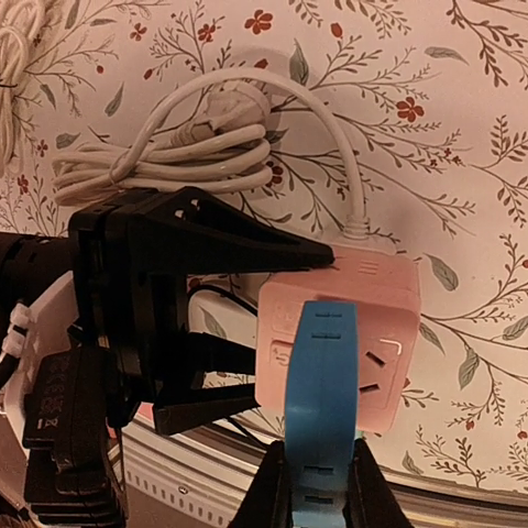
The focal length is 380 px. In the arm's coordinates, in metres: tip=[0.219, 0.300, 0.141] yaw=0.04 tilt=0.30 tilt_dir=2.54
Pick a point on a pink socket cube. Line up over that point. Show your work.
Pink socket cube: at (375, 281)
Going straight down, the gripper lands at: (317, 455)
Offset right in the image ≈ 0.008 m
Offset up in the image ≈ 0.031 m
Image right, in the arm's axes = (cos(yaw), sin(yaw)) = (cos(0.04), sin(0.04)) = (0.999, 0.040)
Image up, in the arm's axes = (-sin(yaw), cos(yaw)) = (-0.040, 0.999)
Move = offset right * image right + offset up * image up = 0.008 * (0.999, 0.040) + 0.031 * (-0.040, 0.999) = (0.007, 0.031) m
Target = tip + move = (0.219, 0.300) + (0.007, 0.031) = (0.226, 0.331) m
Length of the move = sqrt(0.007^2 + 0.031^2) = 0.032 m
Lined up already (within 0.02 m)? 0.032 >= 0.02, so no
